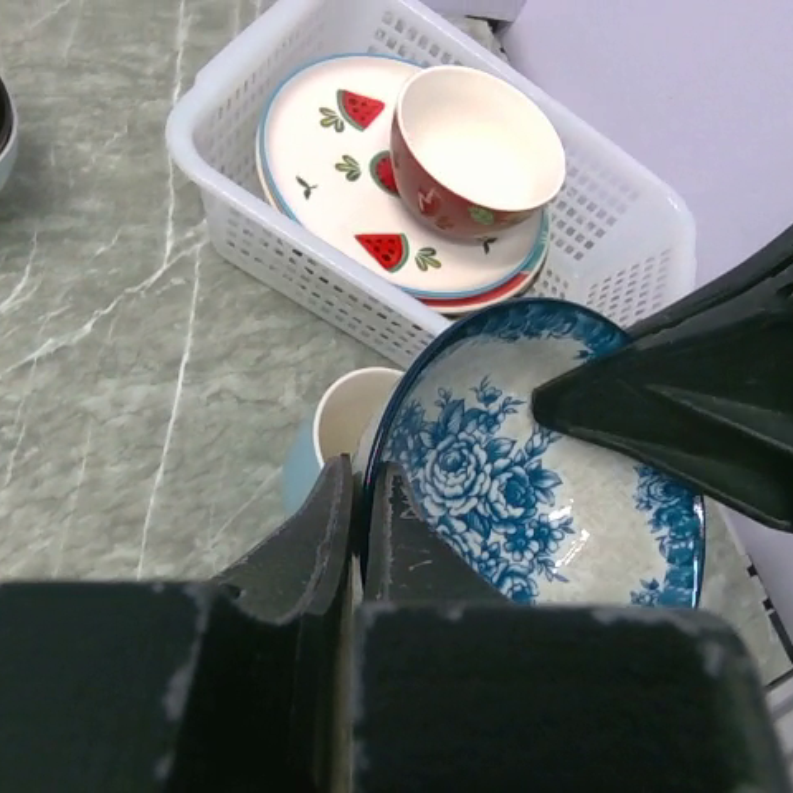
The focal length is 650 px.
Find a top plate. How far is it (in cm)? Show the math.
Pixel: (326, 119)
Edge pixels: (292, 74), (481, 293)
Apparent size = √((481 - 292)² + (293 - 74)²) = 289 px
Physical size ≈ 19.7 cm
Depth = focal length × physical size / apparent size = 650 × 19.7 / 289 = 44.3 cm
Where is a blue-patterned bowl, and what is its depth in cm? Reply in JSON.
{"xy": [560, 521], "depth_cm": 20.1}
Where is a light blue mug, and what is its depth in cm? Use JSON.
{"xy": [341, 428], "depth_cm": 35.6}
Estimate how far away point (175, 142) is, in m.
0.34
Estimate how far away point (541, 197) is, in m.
0.41
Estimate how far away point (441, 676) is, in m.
0.03
